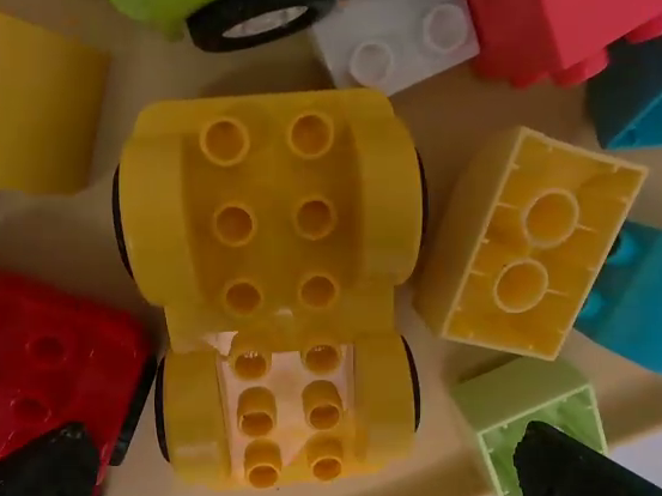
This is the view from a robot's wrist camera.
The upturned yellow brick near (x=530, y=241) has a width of 3.6 cm.
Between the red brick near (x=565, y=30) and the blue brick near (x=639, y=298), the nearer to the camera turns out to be the red brick.
